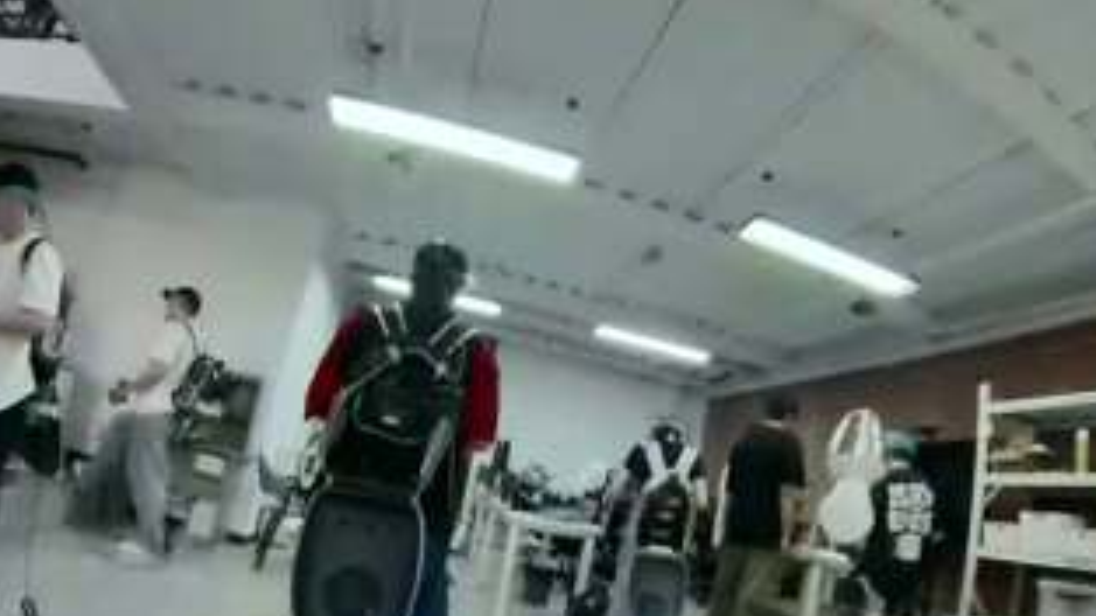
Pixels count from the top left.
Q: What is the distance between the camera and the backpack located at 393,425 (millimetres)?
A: Around 1418 millimetres.
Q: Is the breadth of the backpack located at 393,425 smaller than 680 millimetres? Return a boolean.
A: true
